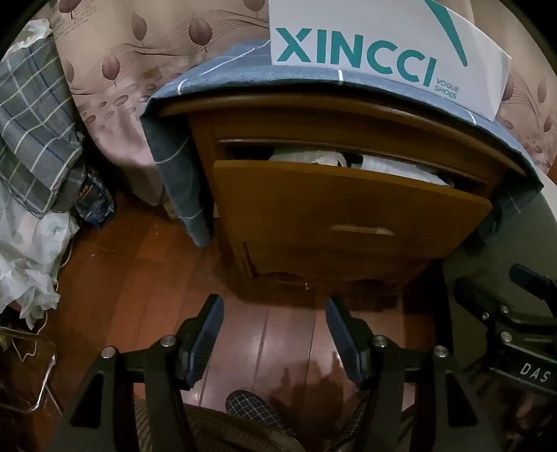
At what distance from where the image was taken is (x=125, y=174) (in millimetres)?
646

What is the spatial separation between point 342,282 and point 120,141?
2.624 ft

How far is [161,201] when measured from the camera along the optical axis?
26.08 inches

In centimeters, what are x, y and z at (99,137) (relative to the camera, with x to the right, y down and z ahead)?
(-57.9, -30.1, 48.9)

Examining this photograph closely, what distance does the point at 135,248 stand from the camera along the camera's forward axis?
0.652 metres

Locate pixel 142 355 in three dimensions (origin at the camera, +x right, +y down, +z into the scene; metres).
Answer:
(-0.052, 0.049, 0.061)

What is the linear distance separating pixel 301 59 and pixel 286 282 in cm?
51.6

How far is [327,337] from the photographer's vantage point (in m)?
0.482

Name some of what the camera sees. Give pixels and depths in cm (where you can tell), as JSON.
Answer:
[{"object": "white XINCCI shoe box", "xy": [384, 48]}, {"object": "blue checked cloth", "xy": [214, 69]}, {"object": "wood floor", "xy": [136, 278], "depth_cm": 58.3}]

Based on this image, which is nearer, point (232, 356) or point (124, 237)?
point (232, 356)

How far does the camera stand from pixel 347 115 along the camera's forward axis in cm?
19.2

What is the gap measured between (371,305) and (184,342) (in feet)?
1.863

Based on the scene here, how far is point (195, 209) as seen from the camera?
342 mm

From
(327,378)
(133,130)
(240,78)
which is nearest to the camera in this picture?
(240,78)

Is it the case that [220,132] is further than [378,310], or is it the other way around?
[378,310]

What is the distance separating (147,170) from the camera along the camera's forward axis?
559 mm

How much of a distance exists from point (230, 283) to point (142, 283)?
29.7 cm

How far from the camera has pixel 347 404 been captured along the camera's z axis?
0.375 m
